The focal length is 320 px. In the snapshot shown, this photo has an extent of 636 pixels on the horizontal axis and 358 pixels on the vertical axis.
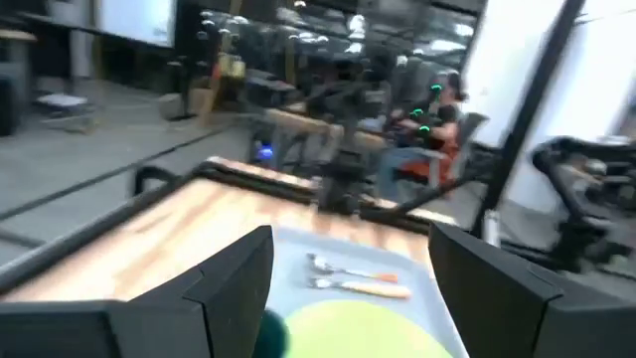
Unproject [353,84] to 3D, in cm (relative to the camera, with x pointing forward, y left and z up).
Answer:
(60.4, -6.1, 18.4)

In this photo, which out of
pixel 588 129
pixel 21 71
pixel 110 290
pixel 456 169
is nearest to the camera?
pixel 110 290

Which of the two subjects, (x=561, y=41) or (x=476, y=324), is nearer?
(x=476, y=324)

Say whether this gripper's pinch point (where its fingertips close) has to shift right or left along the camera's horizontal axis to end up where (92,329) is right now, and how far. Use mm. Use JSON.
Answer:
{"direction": "left", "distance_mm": 36}

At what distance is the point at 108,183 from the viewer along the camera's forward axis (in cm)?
246.5

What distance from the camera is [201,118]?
15.936 ft

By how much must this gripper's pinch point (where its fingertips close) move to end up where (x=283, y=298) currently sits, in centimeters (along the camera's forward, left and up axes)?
(38.5, 6.7, -16.1)

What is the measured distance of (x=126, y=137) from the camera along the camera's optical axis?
11.554ft

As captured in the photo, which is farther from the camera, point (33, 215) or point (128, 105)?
point (128, 105)

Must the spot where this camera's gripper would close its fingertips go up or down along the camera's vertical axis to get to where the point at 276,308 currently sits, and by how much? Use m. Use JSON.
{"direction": "down", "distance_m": 0.167}

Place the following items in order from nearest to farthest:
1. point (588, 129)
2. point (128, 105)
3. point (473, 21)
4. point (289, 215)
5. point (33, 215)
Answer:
point (289, 215)
point (33, 215)
point (588, 129)
point (473, 21)
point (128, 105)

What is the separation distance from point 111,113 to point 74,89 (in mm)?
505

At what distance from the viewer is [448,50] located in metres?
4.396

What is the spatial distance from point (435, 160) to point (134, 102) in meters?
4.619

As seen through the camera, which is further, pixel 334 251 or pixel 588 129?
pixel 588 129

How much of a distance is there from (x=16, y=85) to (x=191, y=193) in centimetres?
336.7

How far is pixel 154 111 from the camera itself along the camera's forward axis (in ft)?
15.702

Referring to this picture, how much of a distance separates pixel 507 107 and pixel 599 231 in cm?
403.4

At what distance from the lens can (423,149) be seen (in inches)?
99.29

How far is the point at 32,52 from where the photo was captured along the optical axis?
331.3 cm

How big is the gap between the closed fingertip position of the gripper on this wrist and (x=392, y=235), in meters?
0.714

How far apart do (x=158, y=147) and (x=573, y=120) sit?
4.750 m

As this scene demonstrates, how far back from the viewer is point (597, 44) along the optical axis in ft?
11.877

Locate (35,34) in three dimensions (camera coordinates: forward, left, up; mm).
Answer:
(3376, 3025, 1561)

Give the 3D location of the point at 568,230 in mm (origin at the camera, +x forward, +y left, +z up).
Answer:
(803, -625, -122)

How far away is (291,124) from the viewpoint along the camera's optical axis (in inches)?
86.03

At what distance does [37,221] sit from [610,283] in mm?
4545
